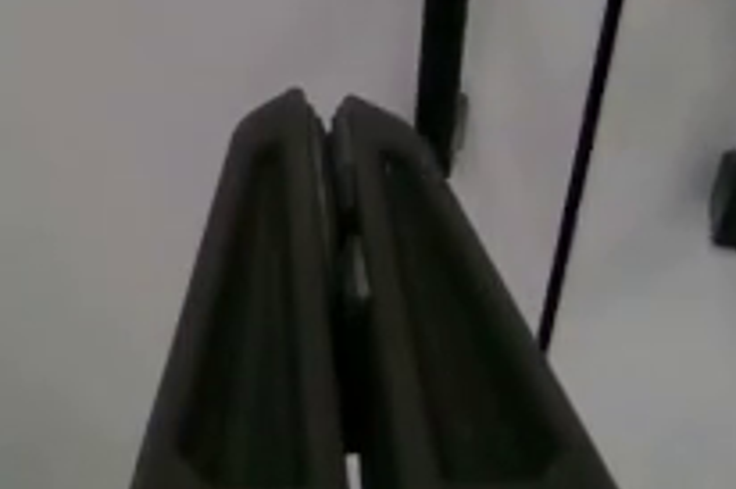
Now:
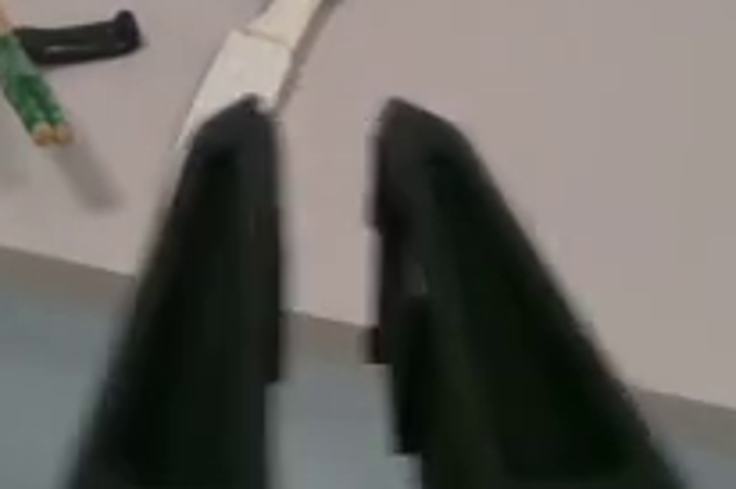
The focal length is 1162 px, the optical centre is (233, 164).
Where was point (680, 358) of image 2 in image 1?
out of view
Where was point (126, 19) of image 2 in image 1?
out of view
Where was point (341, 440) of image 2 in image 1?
out of view
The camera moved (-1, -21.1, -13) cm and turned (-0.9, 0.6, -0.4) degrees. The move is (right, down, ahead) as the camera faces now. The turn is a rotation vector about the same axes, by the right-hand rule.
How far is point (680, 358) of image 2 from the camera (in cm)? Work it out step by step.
Match in image 1: out of view, so can't triangulate
Depth: about 33.0 cm
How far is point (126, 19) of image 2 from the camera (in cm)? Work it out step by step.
Match in image 1: out of view, so can't triangulate
Depth: about 45.0 cm
